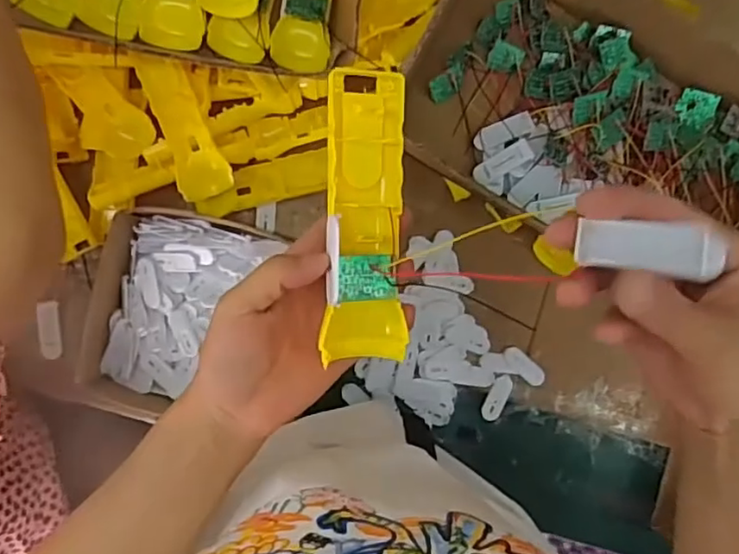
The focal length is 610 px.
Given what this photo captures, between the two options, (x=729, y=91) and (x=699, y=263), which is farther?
(x=729, y=91)

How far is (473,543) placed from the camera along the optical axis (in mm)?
271

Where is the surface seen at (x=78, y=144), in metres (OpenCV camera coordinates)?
(-0.291, -0.132, 0.605)

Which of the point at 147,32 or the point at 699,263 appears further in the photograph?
the point at 147,32

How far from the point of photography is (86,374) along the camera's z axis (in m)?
0.565

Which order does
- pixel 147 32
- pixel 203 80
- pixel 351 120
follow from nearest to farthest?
pixel 351 120 < pixel 147 32 < pixel 203 80

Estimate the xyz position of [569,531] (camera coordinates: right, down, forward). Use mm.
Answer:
(204, 261, 620)

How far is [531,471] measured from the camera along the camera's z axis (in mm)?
629

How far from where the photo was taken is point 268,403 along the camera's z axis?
339 mm

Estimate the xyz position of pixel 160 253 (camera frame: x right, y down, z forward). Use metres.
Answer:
(-0.199, -0.023, 0.576)

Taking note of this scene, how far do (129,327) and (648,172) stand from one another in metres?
0.518

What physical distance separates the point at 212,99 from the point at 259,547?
44.8cm

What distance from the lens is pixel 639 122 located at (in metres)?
0.571

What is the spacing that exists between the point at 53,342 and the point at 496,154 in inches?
18.70

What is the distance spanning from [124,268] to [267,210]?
0.490 ft

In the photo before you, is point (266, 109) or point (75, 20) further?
point (266, 109)

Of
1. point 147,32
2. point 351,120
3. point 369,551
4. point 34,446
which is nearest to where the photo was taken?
point 369,551

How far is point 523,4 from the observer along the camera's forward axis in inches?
22.03

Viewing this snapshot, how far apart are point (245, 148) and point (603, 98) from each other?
0.342 metres

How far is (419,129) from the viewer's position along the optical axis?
0.565 meters

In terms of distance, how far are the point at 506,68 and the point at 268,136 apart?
247 millimetres

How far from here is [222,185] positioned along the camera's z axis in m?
0.571

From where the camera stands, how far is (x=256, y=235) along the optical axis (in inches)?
22.62
